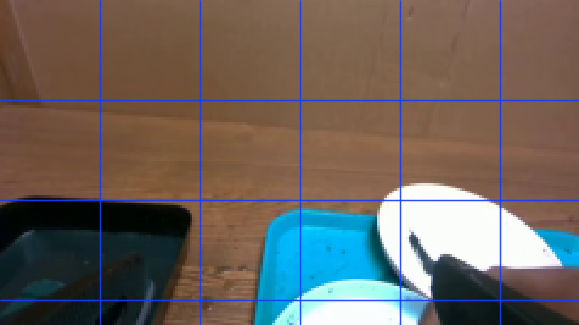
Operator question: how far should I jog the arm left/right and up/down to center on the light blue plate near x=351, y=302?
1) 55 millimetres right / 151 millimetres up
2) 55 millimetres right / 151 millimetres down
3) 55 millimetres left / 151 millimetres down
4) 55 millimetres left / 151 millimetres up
2)
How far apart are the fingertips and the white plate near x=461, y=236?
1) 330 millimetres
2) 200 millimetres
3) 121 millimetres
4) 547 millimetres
1)
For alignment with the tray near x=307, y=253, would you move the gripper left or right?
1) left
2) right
2)
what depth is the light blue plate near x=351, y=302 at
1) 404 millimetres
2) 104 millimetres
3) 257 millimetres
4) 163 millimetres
3)
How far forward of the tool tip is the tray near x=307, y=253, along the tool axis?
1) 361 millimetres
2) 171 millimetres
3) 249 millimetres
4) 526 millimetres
2)
